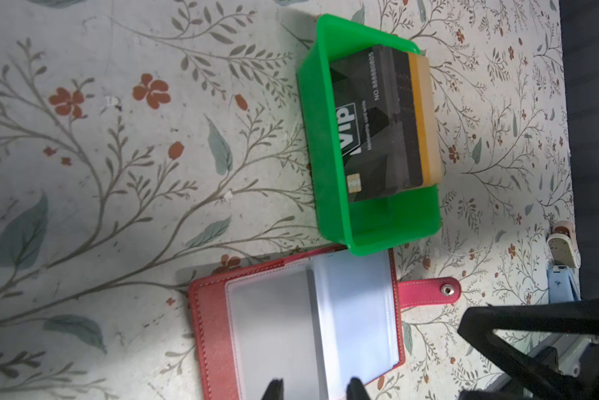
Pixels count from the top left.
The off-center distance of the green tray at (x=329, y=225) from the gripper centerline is 12 millimetres to the right.
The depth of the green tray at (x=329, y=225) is 188 millimetres.
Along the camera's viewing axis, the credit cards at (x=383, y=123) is 179 millimetres out.
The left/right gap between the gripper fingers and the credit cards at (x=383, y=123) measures 46 millimetres to the right.
